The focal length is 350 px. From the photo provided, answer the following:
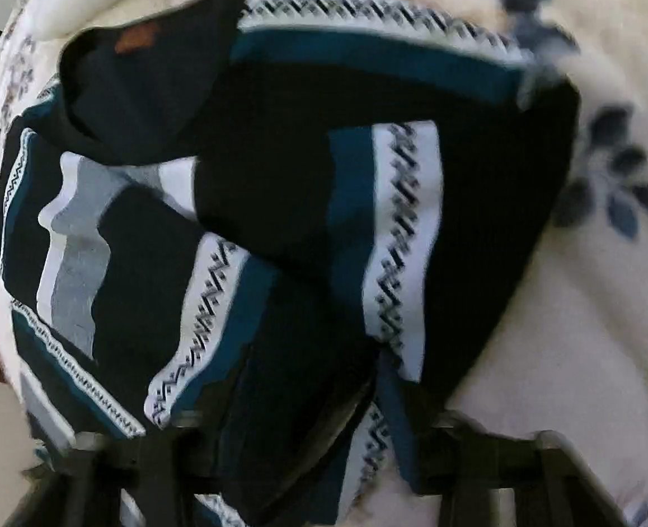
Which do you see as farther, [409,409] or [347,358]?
[347,358]

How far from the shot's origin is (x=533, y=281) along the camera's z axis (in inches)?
4.63

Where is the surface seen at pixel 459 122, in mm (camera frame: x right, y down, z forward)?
(51, -52, 114)

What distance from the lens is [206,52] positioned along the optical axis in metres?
0.15

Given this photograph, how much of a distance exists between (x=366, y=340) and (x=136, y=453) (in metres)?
0.09

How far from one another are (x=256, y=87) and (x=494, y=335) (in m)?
0.15

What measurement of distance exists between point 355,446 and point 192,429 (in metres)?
0.08

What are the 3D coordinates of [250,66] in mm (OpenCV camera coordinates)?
(-35, -95, 144)

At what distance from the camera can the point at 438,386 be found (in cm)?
13.0

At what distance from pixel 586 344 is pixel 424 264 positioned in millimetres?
81

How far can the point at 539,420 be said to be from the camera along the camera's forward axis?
0.12 m

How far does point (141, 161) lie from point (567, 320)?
23.5 centimetres

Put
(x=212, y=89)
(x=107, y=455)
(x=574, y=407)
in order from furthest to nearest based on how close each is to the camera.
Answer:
1. (x=212, y=89)
2. (x=574, y=407)
3. (x=107, y=455)

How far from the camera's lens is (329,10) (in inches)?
4.81

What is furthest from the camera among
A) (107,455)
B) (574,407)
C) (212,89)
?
(212,89)

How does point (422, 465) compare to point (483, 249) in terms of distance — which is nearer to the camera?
point (422, 465)

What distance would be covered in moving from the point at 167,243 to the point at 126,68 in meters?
0.14

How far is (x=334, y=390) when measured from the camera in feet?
0.42

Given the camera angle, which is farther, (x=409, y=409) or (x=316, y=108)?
(x=316, y=108)

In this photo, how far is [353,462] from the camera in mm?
133

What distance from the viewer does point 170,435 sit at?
2.83 inches

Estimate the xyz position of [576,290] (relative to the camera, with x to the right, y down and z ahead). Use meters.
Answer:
(0.101, 0.011, 0.110)

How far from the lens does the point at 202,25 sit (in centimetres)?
15.3
